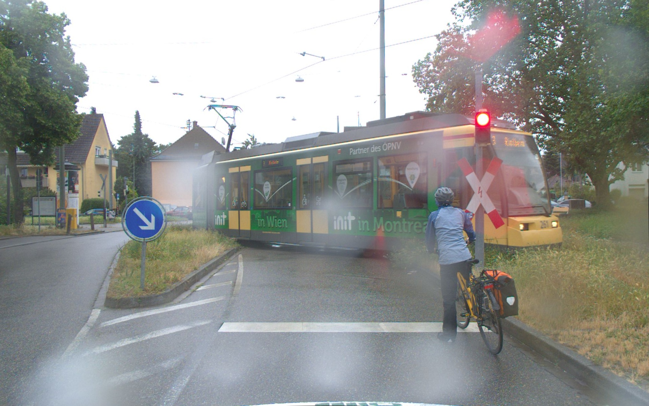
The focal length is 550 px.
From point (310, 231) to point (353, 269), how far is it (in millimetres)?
4076

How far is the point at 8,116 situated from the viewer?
2544 cm

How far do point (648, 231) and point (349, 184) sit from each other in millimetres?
9646

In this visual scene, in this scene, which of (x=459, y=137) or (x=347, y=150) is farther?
(x=347, y=150)

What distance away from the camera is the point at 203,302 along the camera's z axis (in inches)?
326

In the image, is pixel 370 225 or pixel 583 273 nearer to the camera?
pixel 583 273

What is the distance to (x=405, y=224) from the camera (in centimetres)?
1297

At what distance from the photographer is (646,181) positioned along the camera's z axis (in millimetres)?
74263

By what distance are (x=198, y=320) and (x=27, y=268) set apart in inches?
101

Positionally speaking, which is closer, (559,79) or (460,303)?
(460,303)

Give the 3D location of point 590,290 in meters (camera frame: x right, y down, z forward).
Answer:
(3.28, 1.09, 6.87)

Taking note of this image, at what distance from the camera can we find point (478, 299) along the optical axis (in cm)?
583

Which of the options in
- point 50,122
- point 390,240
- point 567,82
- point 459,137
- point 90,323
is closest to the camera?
point 90,323

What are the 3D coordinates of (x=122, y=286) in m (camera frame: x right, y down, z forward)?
(-3.30, 1.31, 8.67)

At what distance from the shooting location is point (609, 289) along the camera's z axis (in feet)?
22.0

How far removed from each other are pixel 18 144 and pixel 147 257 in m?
18.9

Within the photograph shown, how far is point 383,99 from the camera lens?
86.3 ft

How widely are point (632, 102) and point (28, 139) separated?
30.9 meters

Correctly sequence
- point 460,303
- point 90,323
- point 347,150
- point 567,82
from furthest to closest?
point 567,82
point 347,150
point 90,323
point 460,303

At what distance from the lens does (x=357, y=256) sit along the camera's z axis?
14.6 metres

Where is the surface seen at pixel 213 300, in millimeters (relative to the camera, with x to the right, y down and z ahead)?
(-1835, 1518, 8639)

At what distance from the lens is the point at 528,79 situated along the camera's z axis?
111 feet

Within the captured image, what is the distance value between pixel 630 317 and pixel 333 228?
376 inches
